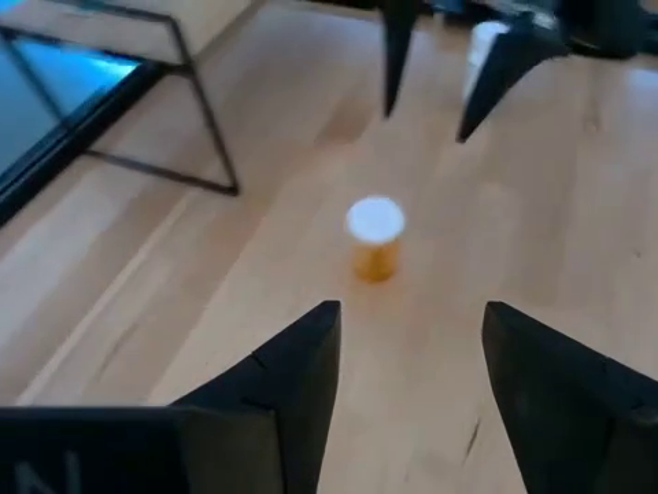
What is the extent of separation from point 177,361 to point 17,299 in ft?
0.556

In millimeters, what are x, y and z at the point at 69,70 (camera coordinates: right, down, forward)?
(-327, -223, 593)

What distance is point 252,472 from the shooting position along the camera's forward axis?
0.057m

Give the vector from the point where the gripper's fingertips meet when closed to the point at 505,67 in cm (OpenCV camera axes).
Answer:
(8.3, -12.5, 14.4)

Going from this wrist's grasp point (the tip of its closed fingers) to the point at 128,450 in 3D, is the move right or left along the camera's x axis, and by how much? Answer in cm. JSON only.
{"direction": "left", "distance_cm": 3.7}

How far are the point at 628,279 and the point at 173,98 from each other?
547 mm

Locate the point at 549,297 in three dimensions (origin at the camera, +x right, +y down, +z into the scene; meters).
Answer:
(0.190, 0.043, 0.365)

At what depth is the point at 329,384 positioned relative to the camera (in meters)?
0.094

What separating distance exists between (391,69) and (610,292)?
0.890 ft

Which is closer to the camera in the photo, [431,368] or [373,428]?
[373,428]

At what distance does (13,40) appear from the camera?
0.418m

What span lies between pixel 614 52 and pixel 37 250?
0.501 meters

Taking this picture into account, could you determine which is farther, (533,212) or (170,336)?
(533,212)

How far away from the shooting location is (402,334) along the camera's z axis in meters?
0.360

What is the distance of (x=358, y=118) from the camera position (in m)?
0.524

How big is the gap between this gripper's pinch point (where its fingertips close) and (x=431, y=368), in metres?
0.252

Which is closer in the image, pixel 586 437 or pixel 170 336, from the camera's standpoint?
pixel 586 437

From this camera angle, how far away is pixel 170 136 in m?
0.533

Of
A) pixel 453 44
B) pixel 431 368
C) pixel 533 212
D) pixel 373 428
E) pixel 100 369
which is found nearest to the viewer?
pixel 373 428

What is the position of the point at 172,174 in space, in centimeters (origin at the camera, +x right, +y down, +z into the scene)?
(-16.6, -7.7, 49.3)

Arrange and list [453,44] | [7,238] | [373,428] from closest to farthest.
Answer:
[373,428] → [7,238] → [453,44]

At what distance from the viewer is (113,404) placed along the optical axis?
353 mm

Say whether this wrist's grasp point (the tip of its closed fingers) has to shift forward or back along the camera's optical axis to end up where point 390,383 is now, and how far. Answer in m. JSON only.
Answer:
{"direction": "forward", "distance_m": 0.229}

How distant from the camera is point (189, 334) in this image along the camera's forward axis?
0.381 m

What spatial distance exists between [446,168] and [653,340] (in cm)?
24.9

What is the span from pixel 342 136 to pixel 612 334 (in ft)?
1.104

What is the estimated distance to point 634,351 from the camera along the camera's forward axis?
329 millimetres
